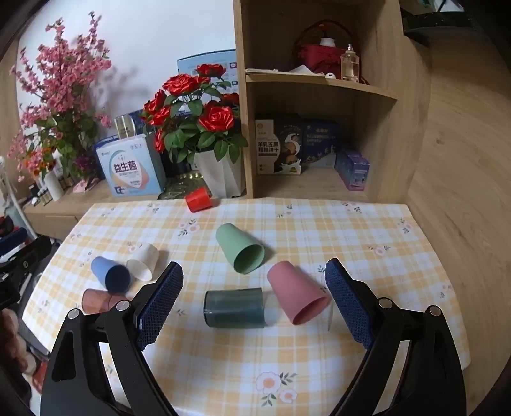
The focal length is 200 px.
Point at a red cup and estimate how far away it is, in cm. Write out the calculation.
Pixel: (197, 201)
Opposite edges: (194, 191), (202, 209)
Apparent span = √((202 − 194)² + (209 − 191)²) = 20 px
Actual span ≈ 5.7 cm
Distance = focal length × actual span / apparent span = 200 × 5.7 / 20 = 57.0 cm
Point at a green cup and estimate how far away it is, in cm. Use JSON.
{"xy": [231, 242], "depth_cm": 37.6}
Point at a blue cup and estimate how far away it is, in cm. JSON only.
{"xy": [112, 275], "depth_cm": 32.8}
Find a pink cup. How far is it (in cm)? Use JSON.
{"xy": [302, 299], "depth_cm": 26.3}
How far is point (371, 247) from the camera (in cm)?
41.3
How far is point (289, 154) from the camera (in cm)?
70.6
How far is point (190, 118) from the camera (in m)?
0.433
